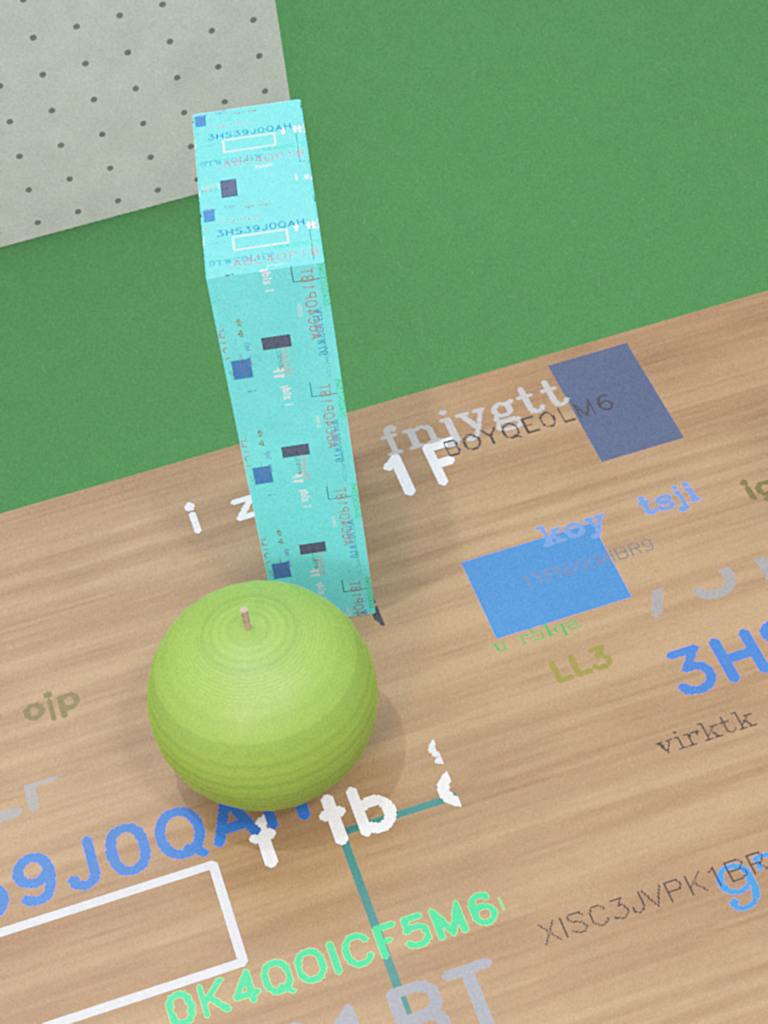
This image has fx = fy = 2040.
Q1. Now find how far the box seen at (281, 348) is from the surface at (306, 654). (in mm) No need to be exact.
A1. 104

Q2. is the surface at (239, 412) further away than 1000 mm from cam
A2. no

Q3. The box seen at (281, 348): less than 880 mm from camera?
A3. yes

Q4. Which is further into the scene, the surface at (21, 575) or the surface at (306, 654)?
A4. surface at (21, 575)

Q5. From this vantage point, how far off is the surface at (235, 888) (mm)? No need to be exact.
A5. 714

Q6. Does the surface at (236, 641) sit beyond the 350 mm mark from the camera?
A6. yes

